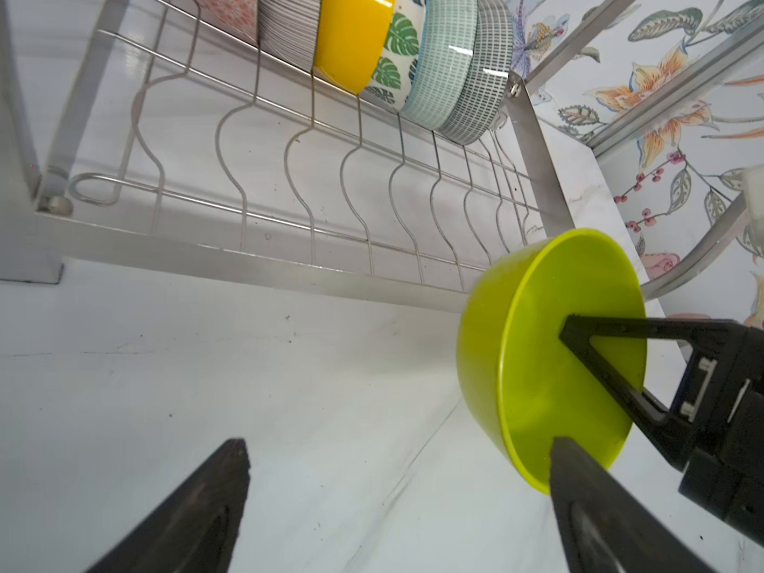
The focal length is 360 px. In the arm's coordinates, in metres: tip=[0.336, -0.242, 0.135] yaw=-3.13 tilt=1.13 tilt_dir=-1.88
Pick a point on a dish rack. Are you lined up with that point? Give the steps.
Dish rack: pixel (220, 168)
Going straight down, the gripper lands at: (263, 480)
Gap right in the image ≈ -0.062 m
Gap up in the image ≈ 0.161 m
Image right, in the arm's axes = (cos(yaw), sin(yaw)) = (cos(-3.13), sin(-3.13)) = (-1.000, -0.012)
Image up, in the arm's axes = (-sin(yaw), cos(yaw)) = (0.012, -1.000)
Move = gap right * image right + gap up * image up = -0.062 * (-1.000, -0.012) + 0.161 * (0.012, -1.000) = (0.064, -0.160) m
Target = tip + move = (0.336, -0.242) + (0.064, -0.160) = (0.400, -0.402) m
Length of the move = sqrt(0.064^2 + (-0.160)^2) = 0.172 m
Lined up (within 0.02 m)? 0.172 >= 0.02, so no
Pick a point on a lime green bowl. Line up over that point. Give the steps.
Lime green bowl: pixel (572, 278)
Going straight down, the gripper lands at: (263, 480)
Gap right in the image ≈ 0.119 m
Gap up in the image ≈ 0.091 m
Image right, in the arm's axes = (cos(yaw), sin(yaw)) = (cos(-3.13), sin(-3.13)) = (-1.000, -0.012)
Image up, in the arm's axes = (-sin(yaw), cos(yaw)) = (0.012, -1.000)
Move = gap right * image right + gap up * image up = 0.119 * (-1.000, -0.012) + 0.091 * (0.012, -1.000) = (-0.118, -0.092) m
Target = tip + move = (0.336, -0.242) + (-0.118, -0.092) = (0.218, -0.334) m
Length of the move = sqrt((-0.118)^2 + (-0.092)^2) = 0.150 m
Already lined up (within 0.02 m)? 0.150 >= 0.02, so no
